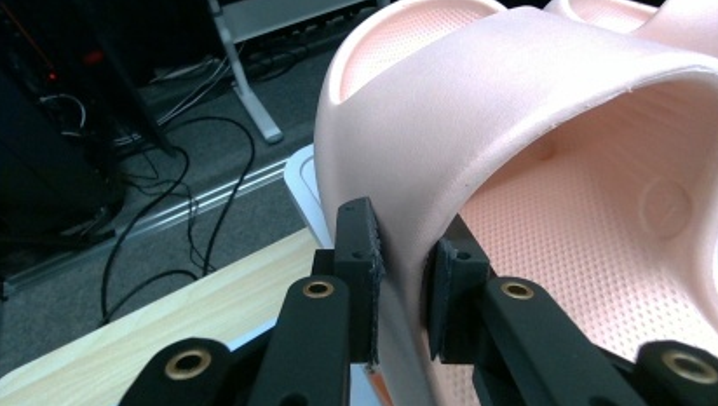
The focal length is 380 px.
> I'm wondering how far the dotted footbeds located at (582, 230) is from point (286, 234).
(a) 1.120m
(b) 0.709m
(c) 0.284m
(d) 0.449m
a
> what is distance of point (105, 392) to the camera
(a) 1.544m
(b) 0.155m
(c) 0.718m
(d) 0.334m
d
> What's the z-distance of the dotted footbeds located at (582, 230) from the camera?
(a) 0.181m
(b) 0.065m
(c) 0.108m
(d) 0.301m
a
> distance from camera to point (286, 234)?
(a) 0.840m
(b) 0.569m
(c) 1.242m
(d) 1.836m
c
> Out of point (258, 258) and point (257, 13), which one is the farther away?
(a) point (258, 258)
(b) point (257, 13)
b
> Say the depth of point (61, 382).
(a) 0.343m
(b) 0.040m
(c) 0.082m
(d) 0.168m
a
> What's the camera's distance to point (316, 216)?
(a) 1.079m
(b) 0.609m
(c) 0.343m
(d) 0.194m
d
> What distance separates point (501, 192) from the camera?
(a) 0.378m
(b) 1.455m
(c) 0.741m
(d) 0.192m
d
